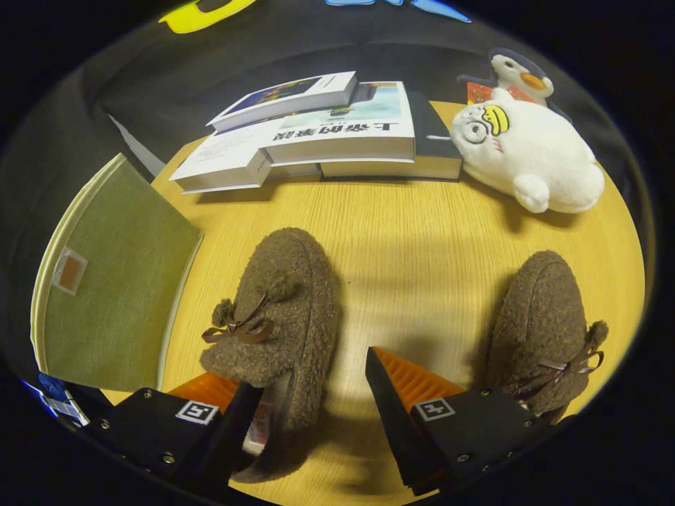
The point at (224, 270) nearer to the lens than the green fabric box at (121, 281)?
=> No
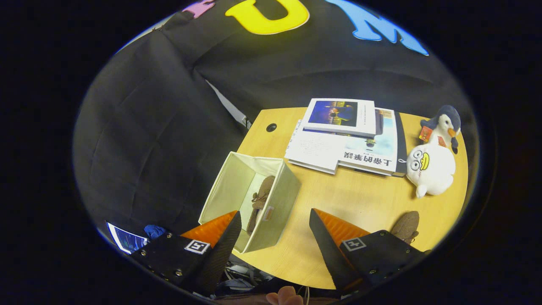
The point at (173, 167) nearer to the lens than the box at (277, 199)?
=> No
